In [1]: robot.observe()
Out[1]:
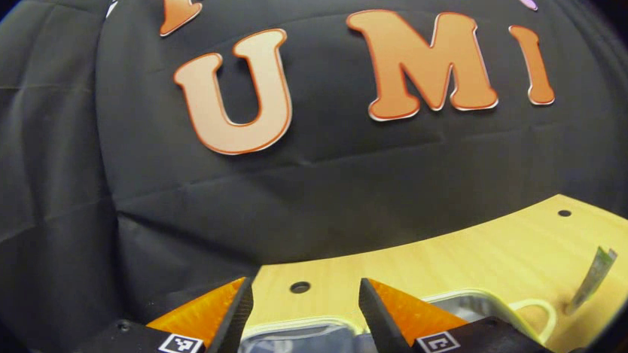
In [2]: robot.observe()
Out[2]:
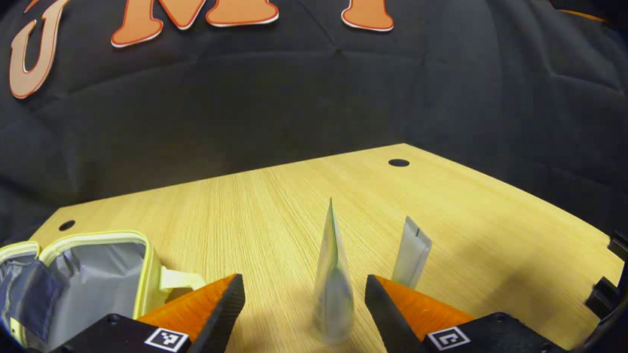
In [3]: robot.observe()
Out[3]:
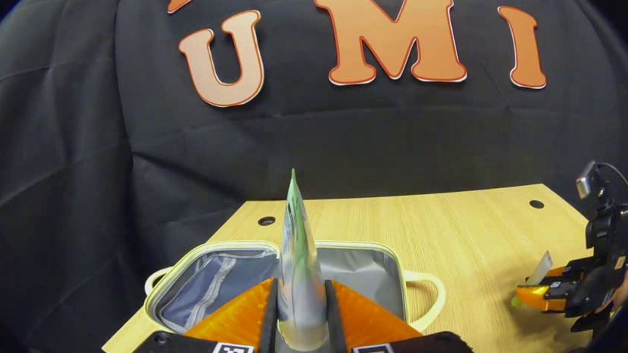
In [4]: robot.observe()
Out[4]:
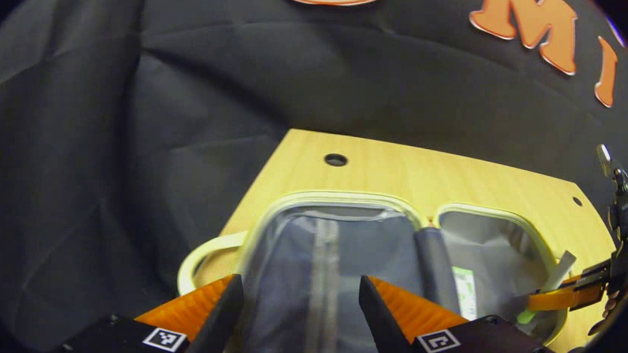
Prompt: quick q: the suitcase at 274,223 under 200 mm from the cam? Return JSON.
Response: {"value": false}

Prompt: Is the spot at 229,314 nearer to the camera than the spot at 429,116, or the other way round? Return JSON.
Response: {"value": "spot at 229,314"}

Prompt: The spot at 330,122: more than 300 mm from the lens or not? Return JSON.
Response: {"value": true}

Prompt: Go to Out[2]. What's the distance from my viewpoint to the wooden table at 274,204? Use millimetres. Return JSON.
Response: {"value_mm": 141}

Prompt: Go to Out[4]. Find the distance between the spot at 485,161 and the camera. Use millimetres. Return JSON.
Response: {"value_mm": 630}

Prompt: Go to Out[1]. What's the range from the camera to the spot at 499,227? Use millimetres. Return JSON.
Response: {"value_mm": 173}

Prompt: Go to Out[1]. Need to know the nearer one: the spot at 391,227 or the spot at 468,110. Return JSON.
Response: {"value": "spot at 468,110"}

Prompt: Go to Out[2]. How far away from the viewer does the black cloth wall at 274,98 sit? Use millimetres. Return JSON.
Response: {"value_mm": 162}

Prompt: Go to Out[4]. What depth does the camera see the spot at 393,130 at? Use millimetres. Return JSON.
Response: {"value_mm": 633}

